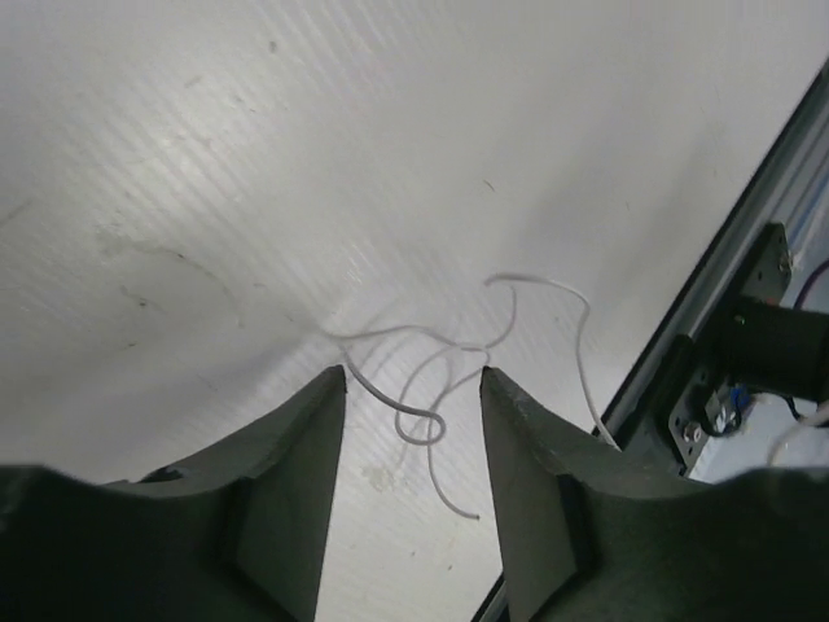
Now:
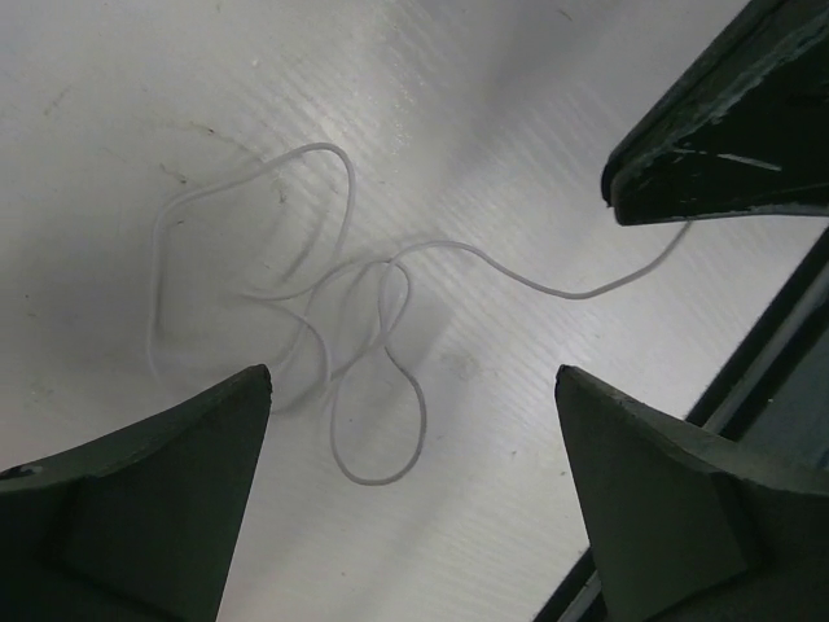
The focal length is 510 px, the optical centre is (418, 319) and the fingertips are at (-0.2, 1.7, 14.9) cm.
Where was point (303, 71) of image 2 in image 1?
[278, 210]
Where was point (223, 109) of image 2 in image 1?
[196, 236]
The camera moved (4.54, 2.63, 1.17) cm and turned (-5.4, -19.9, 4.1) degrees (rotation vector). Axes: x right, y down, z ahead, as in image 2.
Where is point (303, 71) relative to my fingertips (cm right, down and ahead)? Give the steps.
In image 1: (278, 210)
Lens distortion: small
Without the rotation = (278, 210) rotated by (5.4, 19.9, -4.1) degrees = (448, 167)
Disparity in x = 448 - 303 = 145 px
Pixels from centre = 448 - 418 = 30 px
Depth = (focal length · move right - pixels from centre · move ahead) / disparity = (510 · 4.54 - 30 · 1.17) / 145 = (2315.4 - 35.1) / 145 = 2280.3 / 145 = 15.7 cm
Right of the camera = (x - centre x) · depth / focal length = (303 - 418) · 15.7 / 510 = -3.5 cm
Down from the camera = (y - centre y) · depth / focal length = (71 - 319) · 15.7 / 510 = -7.6 cm
From the fingertips = (right, down, depth) - fingertips = (-3.5, -7.6, 15.7) - (-0.2, 1.7, 14.9) = (-3.3, -9.3, 0.8) cm
Is that point where the fingertips would close? no
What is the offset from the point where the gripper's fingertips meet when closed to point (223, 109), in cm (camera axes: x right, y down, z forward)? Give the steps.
In image 1: (196, 236)
Lens distortion: small
Without the rotation = (196, 236) rotated by (5.4, 19.9, -4.1) degrees = (377, 204)
Disparity in x = 377 - 223 = 154 px
Pixels from centre = 377 - 418 = -41 px
Depth = (focal length · move right - pixels from centre · move ahead) / disparity = (510 · 4.54 - (-41) · 1.17) / 154 = (2315.4 - (-47.97)) / 154 = 2363.37 / 154 = 15.3 cm
Right of the camera = (x - centre x) · depth / focal length = (223 - 418) · 15.3 / 510 = -5.8 cm
Down from the camera = (y - centre y) · depth / focal length = (109 - 319) · 15.3 / 510 = -6.3 cm
From the fingertips = (right, down, depth) - fingertips = (-5.8, -6.3, 15.3) - (-0.2, 1.7, 14.9) = (-5.6, -8.0, 0.4) cm
Is that point where the fingertips would close? no
